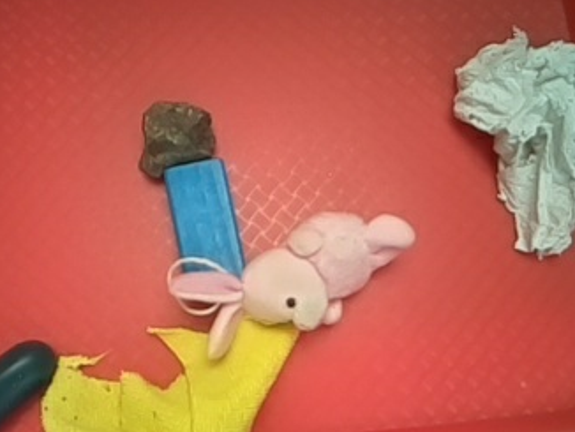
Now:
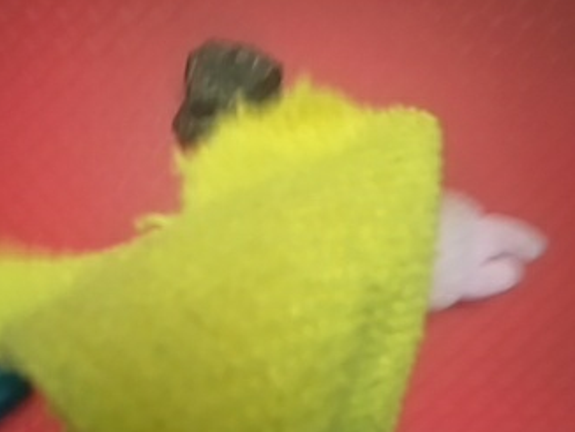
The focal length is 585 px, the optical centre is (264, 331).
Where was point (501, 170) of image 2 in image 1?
[385, 165]
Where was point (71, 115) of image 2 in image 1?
[65, 171]
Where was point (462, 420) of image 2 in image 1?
[390, 356]
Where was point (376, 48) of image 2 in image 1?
[278, 94]
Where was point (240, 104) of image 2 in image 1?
[182, 143]
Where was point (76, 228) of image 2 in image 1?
[76, 250]
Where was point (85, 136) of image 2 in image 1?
[76, 184]
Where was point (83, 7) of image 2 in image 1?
[66, 95]
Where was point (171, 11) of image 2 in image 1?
[129, 89]
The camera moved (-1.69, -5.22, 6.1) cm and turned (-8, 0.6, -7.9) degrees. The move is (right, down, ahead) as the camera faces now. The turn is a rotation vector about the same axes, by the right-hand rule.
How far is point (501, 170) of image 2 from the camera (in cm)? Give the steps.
Same point in image 1: (385, 165)
Lens distortion: small
With the camera's turn undone = (385, 165) rotated by (8, -0.6, 7.9) degrees = (413, 92)
Parallax in x = 413 − 501 = -88 px
Pixels from centre = 413 − 264 = 149 px
Depth = (focal length × move right − pixels from centre × move ahead) ÷ parallax = (585 × (-1.69) − 149 × 6.1) ÷ (-88) = (-988.65 − 908.9) ÷ (-88) = -1897.55 ÷ (-88) = 21.6 cm
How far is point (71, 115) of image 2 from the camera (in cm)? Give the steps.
Same point in image 1: (65, 171)
Lens distortion: small
With the camera's turn undone = (65, 171) rotated by (8, -0.6, 7.9) degrees = (78, 50)
Parallax in y = 50 − 115 = -65 px
Pixels from centre = 50 − 331 = -281 px
Depth = (focal length × move down − pixels from centre × move ahead) ÷ parallax = (585 × (-5.22) − (-281) × 6.1) ÷ (-65) = (-3053.7 − (-1714.1)) ÷ (-65) = -1339.6 ÷ (-65) = 20.6 cm
